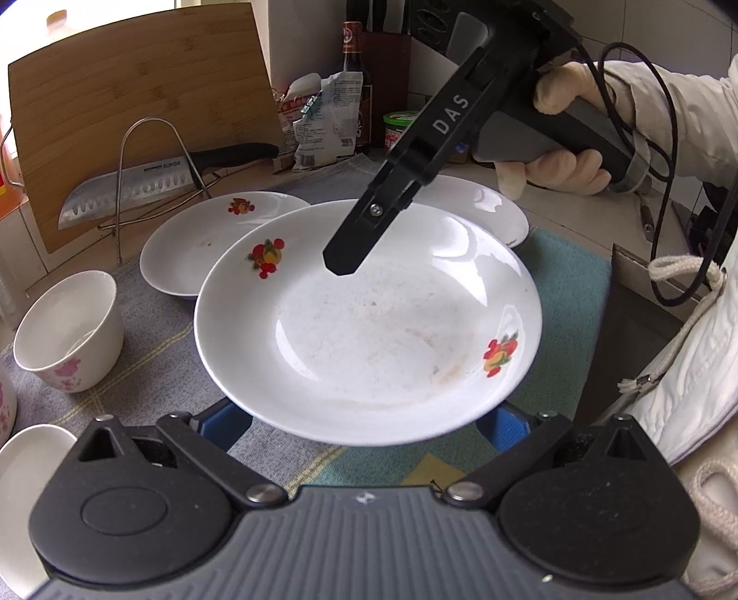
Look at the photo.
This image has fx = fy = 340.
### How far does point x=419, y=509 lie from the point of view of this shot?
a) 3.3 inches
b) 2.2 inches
b) 2.2 inches

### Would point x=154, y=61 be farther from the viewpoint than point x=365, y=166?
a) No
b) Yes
a) No

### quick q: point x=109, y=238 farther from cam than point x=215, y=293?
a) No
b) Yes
b) Yes

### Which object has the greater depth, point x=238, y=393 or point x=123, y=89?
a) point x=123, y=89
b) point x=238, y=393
a) point x=123, y=89

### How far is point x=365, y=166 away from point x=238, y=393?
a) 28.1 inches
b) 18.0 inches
b) 18.0 inches

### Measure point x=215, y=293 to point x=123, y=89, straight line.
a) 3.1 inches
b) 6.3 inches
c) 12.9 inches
c) 12.9 inches

